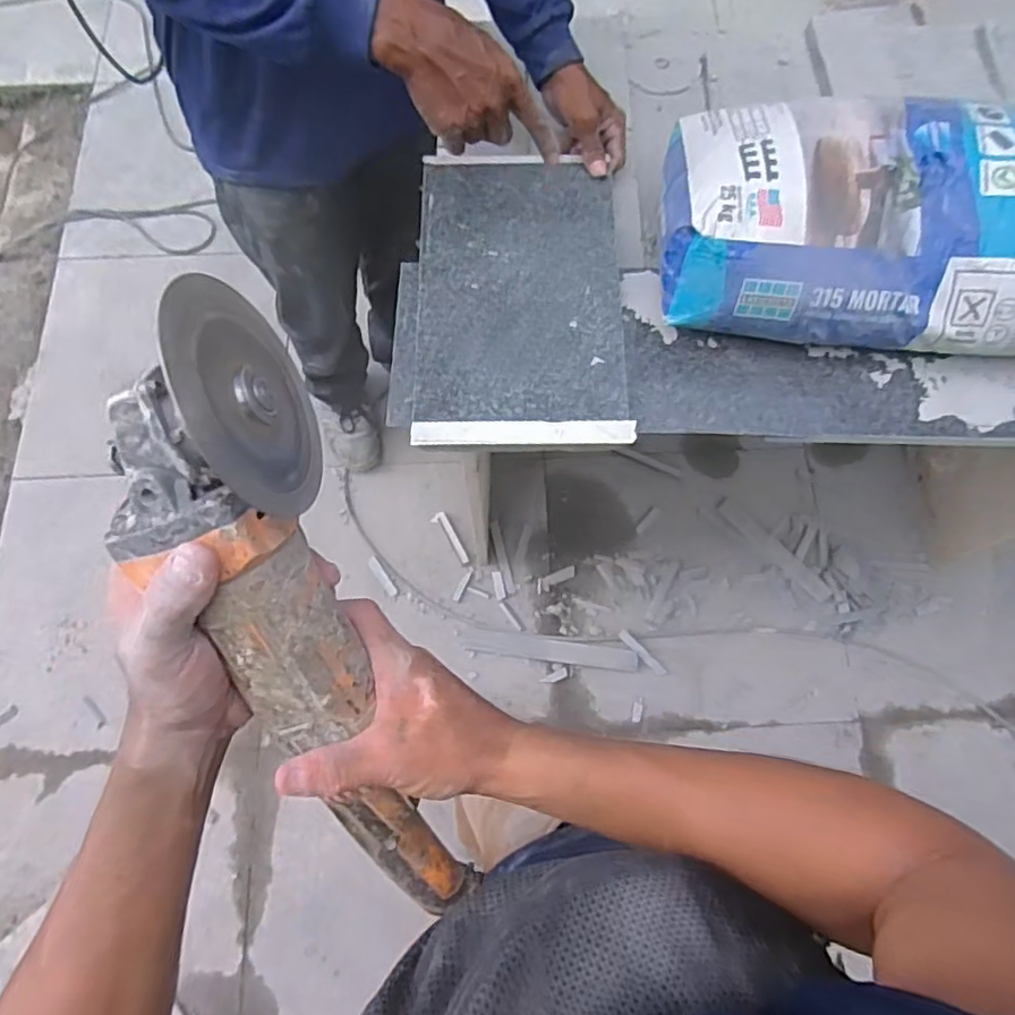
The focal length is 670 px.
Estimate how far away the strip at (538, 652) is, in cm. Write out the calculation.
Edge pixels: (459, 638), (640, 661)
Real size ~ 37.5 cm
Apparent size = sqrt((640 - 459)**2 + (661 - 638)**2) = 182 px
Depth = focal length * real size / apparent size = 670 * 37.5 / 182 = 138.0 cm
